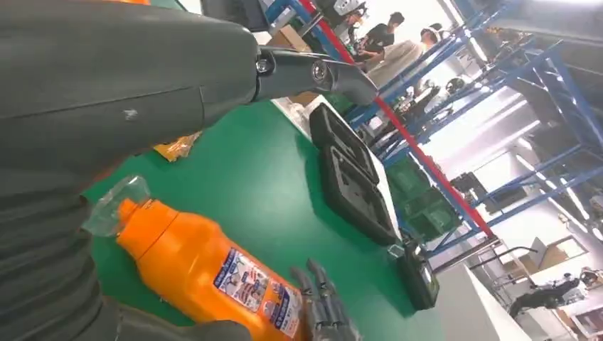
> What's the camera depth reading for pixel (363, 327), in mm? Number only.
519
